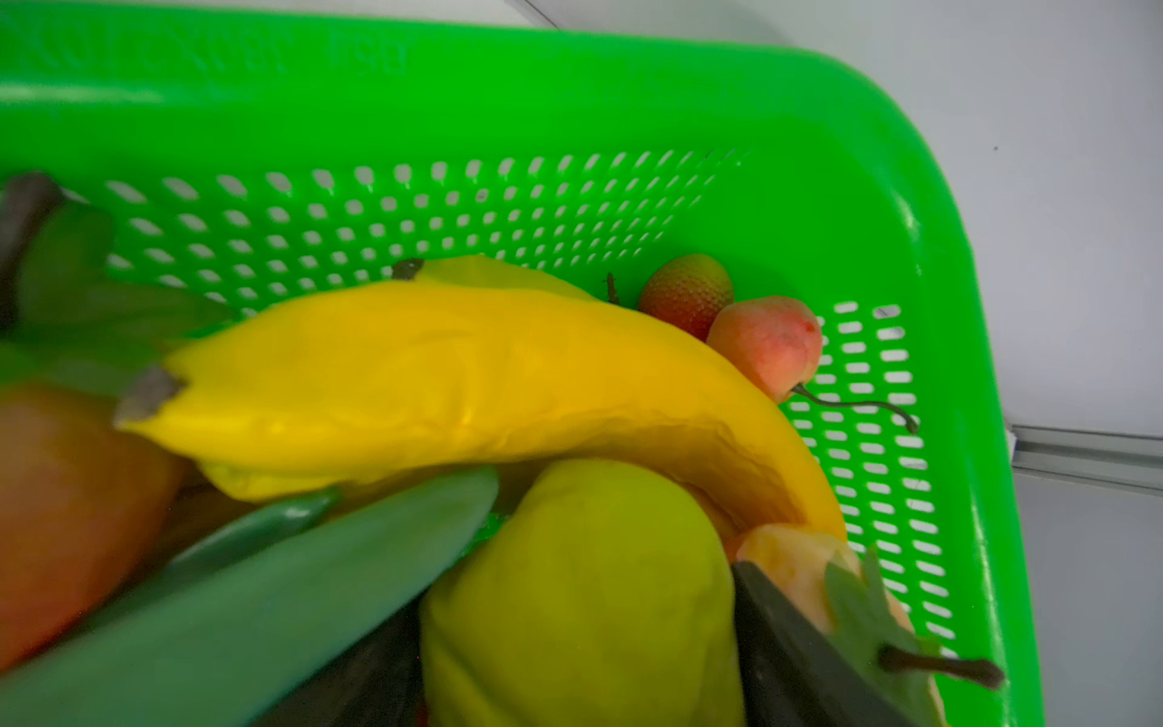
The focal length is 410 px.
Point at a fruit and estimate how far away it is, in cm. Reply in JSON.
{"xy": [575, 627], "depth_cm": 6.5}
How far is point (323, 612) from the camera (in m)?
0.064
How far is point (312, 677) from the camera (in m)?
0.062
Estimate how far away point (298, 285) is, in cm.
10.3
